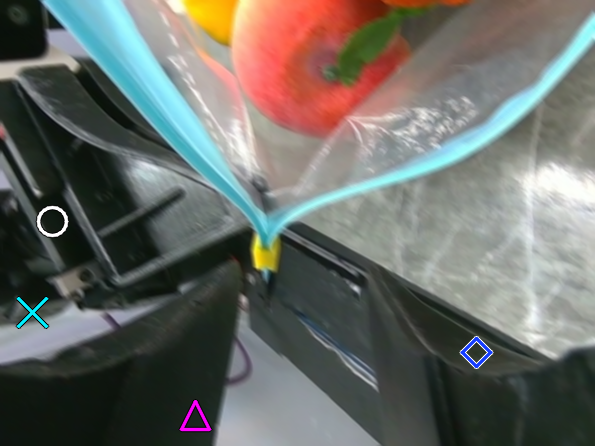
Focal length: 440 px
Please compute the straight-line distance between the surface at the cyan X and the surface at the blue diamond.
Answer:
About 30.4 cm
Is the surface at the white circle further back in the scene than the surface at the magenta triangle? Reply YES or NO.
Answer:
YES
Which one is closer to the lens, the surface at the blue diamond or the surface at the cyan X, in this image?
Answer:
The surface at the blue diamond
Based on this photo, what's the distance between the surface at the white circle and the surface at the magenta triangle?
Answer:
About 14.3 cm
